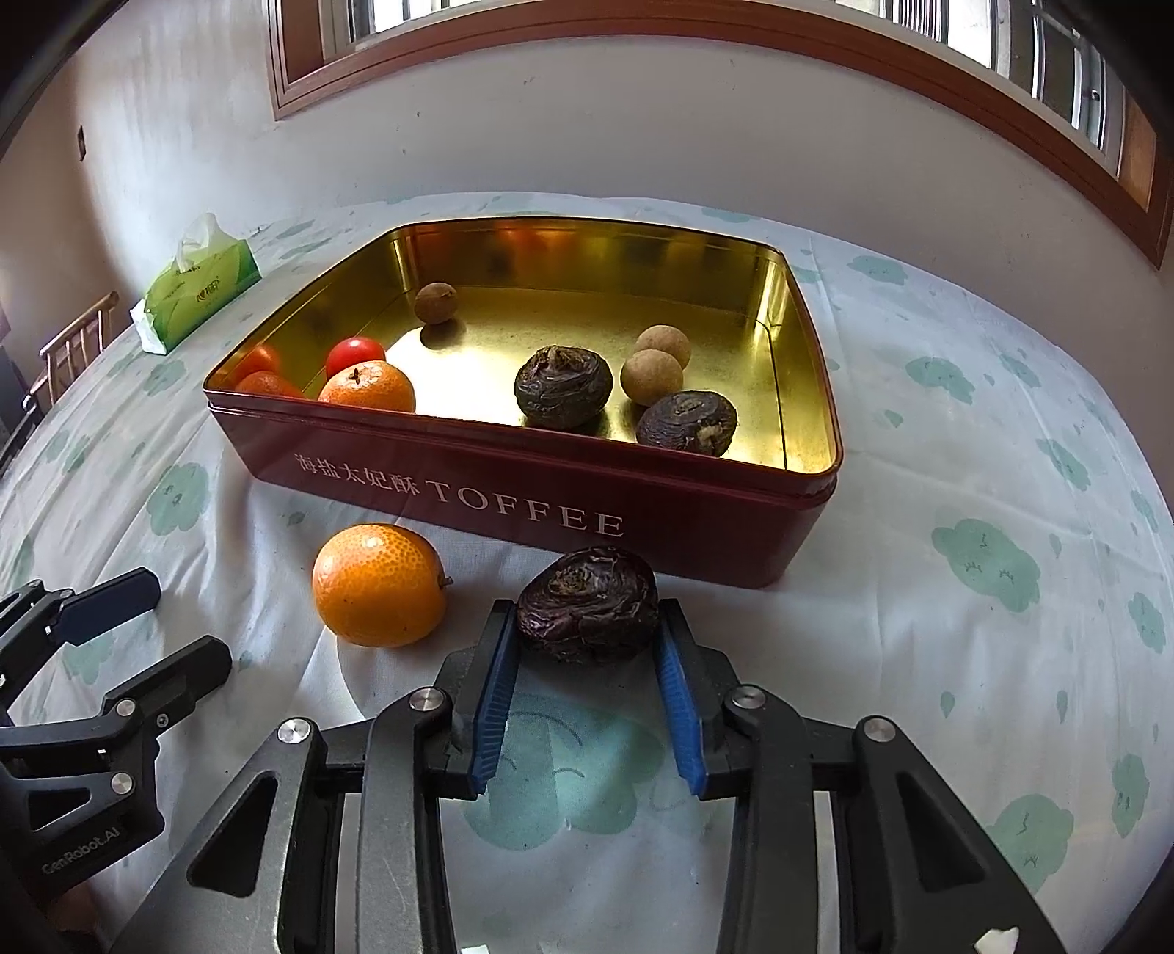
Input: Where, left or right, would the red tomato at (348, 352) be in a left-right mirrored copy of the picture? Return JSON.
Output: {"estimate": "right"}
Input: If a horizontal line sweeps down the photo from its top edge, which would it touch first, the red tomato at (348, 352) or the dark wrinkled fruit at (593, 607)? Return JSON.
Output: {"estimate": "the red tomato"}
Input: If they were matching objects, which would take up fewer pixels in this wrist-camera shot, the red tomato at (348, 352) or the dark wrinkled fruit at (593, 607)? Return JSON.
Output: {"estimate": "the red tomato"}
Input: Working up from the photo's lower edge, would the dark wrinkled fruit at (593, 607) be met sooner than the red tomato at (348, 352)? Return JSON.
Output: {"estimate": "yes"}
Input: Taking error as where the robot ended minus where it should be, in image x increasing rightward: if it should be at the red tomato at (348, 352) but ended at the dark wrinkled fruit at (593, 607), is the error positive or negative? Return JSON.
Output: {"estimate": "positive"}
Input: Using a heat-style depth colormap where near is light and far is dark, would the dark wrinkled fruit at (593, 607) or the red tomato at (348, 352) be the darker patch? Answer the red tomato at (348, 352) or the dark wrinkled fruit at (593, 607). Return JSON.
Output: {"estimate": "the red tomato"}
